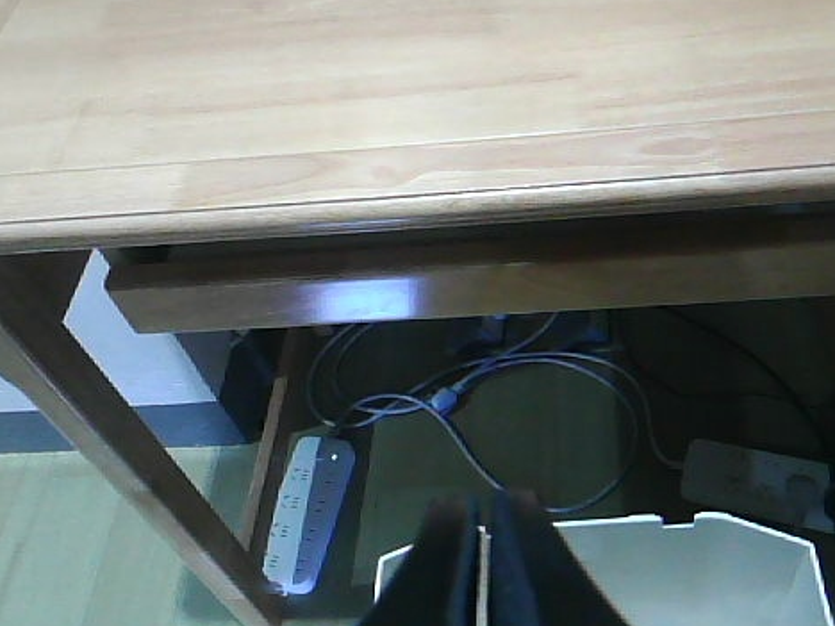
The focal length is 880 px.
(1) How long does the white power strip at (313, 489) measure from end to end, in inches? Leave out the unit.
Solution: 9
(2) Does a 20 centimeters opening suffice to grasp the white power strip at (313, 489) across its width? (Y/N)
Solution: Y
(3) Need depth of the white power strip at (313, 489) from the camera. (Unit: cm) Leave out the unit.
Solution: 122
